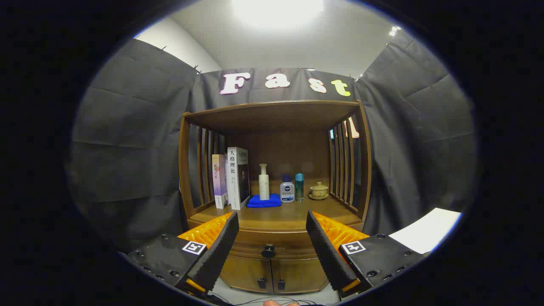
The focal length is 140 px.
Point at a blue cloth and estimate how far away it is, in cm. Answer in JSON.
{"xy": [274, 202], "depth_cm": 51.0}
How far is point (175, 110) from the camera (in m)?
0.83
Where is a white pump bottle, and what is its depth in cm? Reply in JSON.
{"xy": [263, 177], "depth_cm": 57.1}
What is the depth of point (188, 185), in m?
0.37
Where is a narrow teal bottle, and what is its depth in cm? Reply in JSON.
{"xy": [299, 177], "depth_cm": 56.2}
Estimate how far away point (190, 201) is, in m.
0.37
